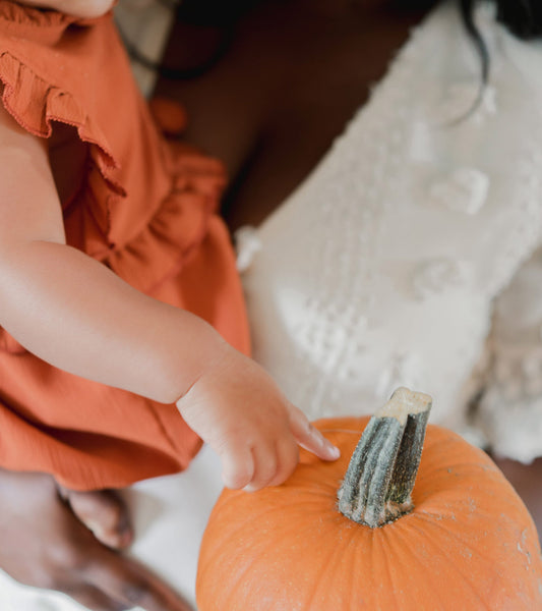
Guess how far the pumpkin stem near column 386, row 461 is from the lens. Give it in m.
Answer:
0.442 m
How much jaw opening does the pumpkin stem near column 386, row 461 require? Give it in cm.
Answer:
3.3 cm
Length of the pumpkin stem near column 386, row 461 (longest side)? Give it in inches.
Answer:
2.8 in
